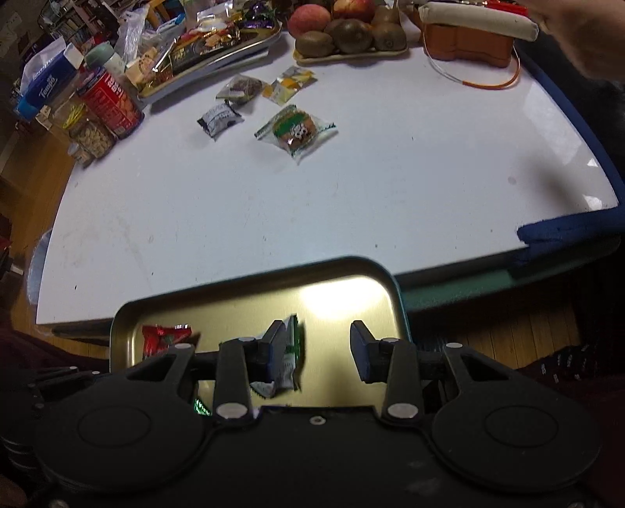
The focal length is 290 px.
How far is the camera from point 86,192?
0.44 meters

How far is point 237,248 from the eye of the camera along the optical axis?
0.30m

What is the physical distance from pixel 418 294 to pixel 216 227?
23.6cm

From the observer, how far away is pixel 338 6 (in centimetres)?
36.6

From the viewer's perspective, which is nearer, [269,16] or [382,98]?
[382,98]

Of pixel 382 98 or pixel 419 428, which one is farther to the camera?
pixel 382 98

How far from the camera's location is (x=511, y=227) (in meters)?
0.25

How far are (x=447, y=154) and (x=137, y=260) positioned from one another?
40.7cm

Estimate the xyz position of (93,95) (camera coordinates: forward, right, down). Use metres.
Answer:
(0.346, -0.411, -0.292)

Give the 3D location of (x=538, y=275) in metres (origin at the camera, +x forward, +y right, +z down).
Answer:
(0.269, 0.256, 0.022)

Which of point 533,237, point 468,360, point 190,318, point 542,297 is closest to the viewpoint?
point 468,360

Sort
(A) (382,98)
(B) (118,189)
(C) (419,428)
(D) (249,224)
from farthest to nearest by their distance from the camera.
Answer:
(B) (118,189) > (A) (382,98) > (D) (249,224) > (C) (419,428)

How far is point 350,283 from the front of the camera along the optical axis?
9.96 inches

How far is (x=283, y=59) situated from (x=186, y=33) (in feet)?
0.79

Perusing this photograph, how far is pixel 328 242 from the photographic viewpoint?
28.4 centimetres

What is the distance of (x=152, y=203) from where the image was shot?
1.199ft

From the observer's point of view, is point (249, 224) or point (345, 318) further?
point (249, 224)

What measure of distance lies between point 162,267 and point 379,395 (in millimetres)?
280

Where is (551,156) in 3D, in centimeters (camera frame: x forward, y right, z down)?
(26.2, 28.9, -12.5)

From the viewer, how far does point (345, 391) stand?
223 mm

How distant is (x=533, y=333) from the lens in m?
0.45

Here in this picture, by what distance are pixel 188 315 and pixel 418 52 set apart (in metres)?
0.51

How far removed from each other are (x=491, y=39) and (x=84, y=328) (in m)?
0.78
